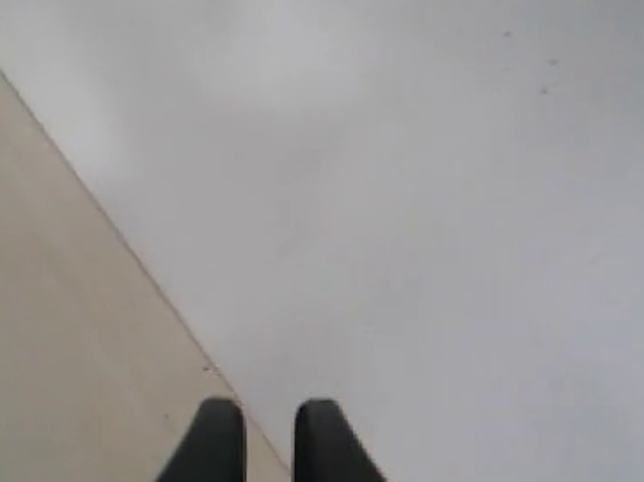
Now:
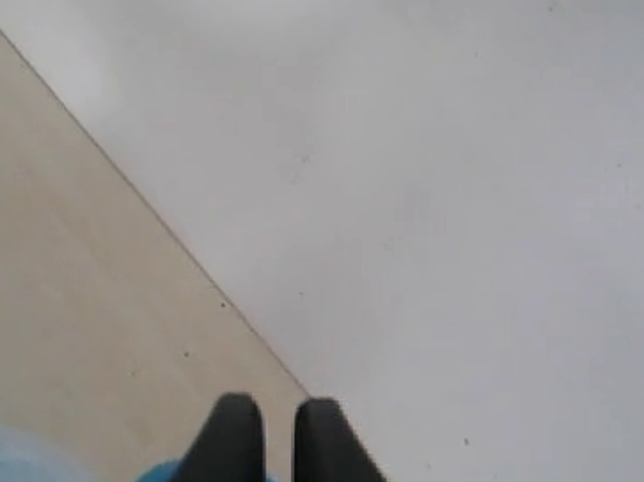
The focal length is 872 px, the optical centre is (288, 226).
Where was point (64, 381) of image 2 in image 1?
[48, 440]
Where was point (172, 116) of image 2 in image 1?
[172, 181]
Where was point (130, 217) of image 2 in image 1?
[122, 277]
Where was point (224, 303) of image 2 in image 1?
[210, 368]
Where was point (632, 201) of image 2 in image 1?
[613, 296]
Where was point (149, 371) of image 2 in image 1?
[132, 433]
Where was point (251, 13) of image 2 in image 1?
[255, 90]
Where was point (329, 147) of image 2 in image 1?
[322, 223]
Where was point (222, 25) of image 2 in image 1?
[226, 99]
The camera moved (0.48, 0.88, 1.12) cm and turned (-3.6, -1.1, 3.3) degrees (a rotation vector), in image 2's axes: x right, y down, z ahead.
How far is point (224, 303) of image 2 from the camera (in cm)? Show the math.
Match in image 1: (210, 368)
Lens distortion: small
With the camera's turn undone = (210, 368) rotated by (3.6, 1.1, -3.3) degrees = (234, 316)
Disparity in y = 316 - 303 = 13 px
Pixels from centre = 316 - 226 = 90 px
Depth = (focal length · move down - pixels from centre · move ahead) / disparity = (872 · 0.88 - 90 · 1.12) / 13 = (767.36 - 100.8) / 13 = 666.56 / 13 = 51.3 cm
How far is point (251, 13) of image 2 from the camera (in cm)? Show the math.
Match in image 1: (255, 90)
Lens distortion: small
With the camera's turn undone = (255, 90) rotated by (3.6, 1.1, -3.3) degrees = (262, 35)
Disparity in y = 35 - 13 = 22 px
Pixels from centre = 35 - 226 = -191 px
Depth = (focal length · move down - pixels from centre · move ahead) / disparity = (872 · 0.88 - (-191) · 1.12) / 22 = (767.36 - (-213.92)) / 22 = 981.28 / 22 = 44.6 cm
